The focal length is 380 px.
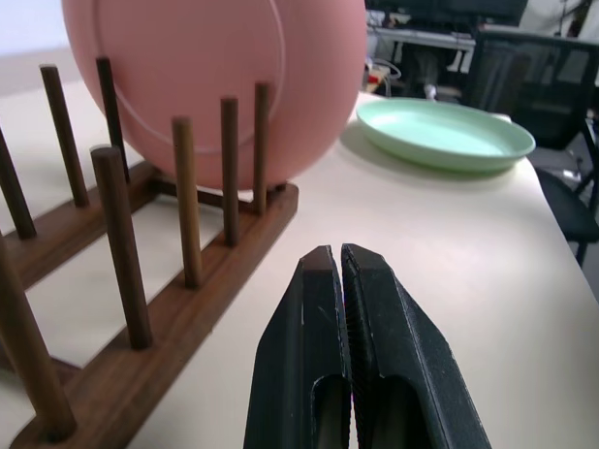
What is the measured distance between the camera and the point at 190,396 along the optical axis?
0.153m

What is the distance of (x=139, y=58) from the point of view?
0.236m

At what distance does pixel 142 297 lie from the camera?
14.7cm

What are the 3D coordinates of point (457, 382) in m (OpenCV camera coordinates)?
(0.025, 0.025, 0.061)

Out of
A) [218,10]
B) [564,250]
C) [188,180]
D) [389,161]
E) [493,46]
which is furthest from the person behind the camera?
[493,46]

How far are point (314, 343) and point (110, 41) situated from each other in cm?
24.9

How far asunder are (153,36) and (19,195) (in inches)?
4.66

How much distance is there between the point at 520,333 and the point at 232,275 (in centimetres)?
15.3

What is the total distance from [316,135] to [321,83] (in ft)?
0.102

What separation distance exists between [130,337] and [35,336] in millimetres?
47

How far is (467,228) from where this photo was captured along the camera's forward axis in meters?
0.283

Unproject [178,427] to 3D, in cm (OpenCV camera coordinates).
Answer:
(-4.5, 7.6, 14.2)

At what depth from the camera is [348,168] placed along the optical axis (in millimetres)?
359

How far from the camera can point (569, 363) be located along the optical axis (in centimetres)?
18.3

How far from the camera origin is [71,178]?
23.7cm

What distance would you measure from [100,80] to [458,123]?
0.426 m

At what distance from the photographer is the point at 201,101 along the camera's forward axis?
0.237 metres

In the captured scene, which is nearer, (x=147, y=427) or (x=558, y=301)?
(x=147, y=427)

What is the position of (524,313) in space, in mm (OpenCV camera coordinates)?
(125, 50, 210)

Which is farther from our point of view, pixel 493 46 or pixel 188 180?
pixel 493 46

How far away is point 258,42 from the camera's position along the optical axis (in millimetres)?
207

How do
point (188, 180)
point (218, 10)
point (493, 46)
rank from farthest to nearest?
point (493, 46) > point (218, 10) > point (188, 180)

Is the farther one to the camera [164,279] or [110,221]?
[164,279]
